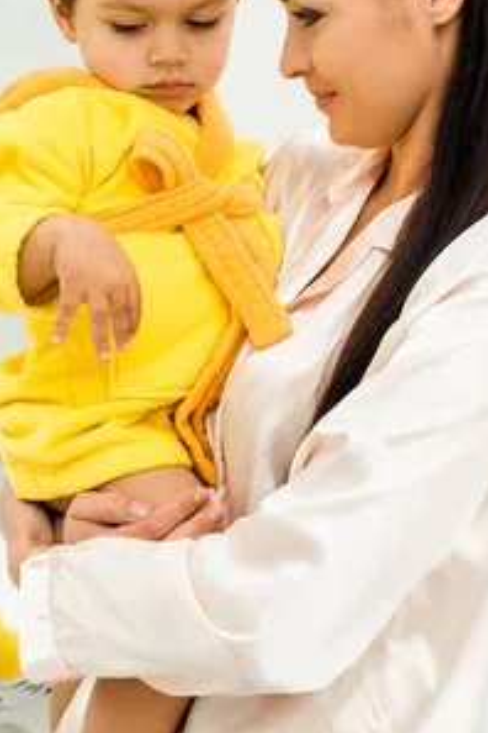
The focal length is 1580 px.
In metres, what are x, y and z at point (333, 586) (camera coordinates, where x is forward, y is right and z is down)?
(0.99, 0.06, 0.14)

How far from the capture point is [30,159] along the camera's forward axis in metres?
1.19

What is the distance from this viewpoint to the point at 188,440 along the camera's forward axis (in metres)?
1.21

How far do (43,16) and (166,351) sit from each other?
89 cm

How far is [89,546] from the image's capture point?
1.07 meters

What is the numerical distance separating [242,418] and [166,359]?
0.29ft

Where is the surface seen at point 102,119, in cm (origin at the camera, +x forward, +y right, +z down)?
(123, -11, -19)

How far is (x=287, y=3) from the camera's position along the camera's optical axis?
1.13 metres

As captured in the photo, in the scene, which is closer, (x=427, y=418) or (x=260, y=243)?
(x=427, y=418)

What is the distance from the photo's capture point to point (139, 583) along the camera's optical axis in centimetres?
104

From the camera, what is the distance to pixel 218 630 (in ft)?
3.30

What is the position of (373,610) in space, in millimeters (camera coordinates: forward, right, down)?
(1013, 82, 155)

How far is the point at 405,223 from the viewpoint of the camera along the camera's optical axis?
43.8 inches

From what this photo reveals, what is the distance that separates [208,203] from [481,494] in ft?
1.08

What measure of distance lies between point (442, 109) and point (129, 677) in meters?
0.45

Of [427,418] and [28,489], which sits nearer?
[427,418]

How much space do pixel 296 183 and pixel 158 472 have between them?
0.30m

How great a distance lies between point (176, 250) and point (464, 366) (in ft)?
0.99

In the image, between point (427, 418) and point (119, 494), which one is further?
point (119, 494)

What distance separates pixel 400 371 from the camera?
100 cm

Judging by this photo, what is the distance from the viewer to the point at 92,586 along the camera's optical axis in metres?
1.06
